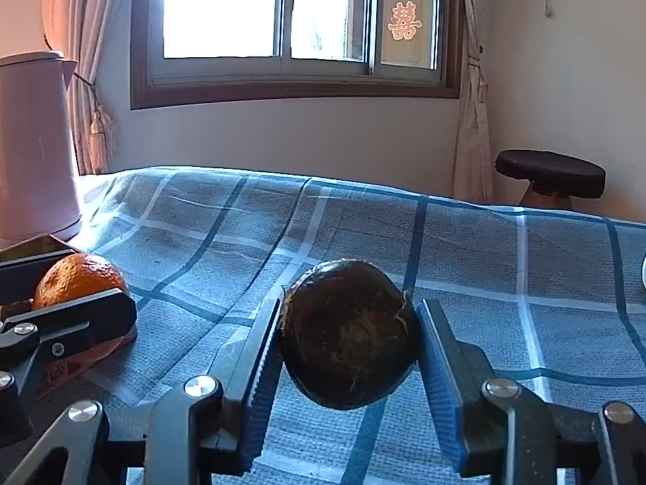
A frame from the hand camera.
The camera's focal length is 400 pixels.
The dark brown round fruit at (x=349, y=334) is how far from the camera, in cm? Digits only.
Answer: 10.3
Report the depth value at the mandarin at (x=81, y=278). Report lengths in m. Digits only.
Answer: 0.130
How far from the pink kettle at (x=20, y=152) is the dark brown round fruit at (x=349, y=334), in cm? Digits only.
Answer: 46.2
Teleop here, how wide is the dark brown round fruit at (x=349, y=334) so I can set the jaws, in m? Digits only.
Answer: 0.040
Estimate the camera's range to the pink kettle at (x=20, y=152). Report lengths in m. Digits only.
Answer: 0.350
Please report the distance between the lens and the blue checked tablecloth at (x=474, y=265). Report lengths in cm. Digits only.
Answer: 36.2
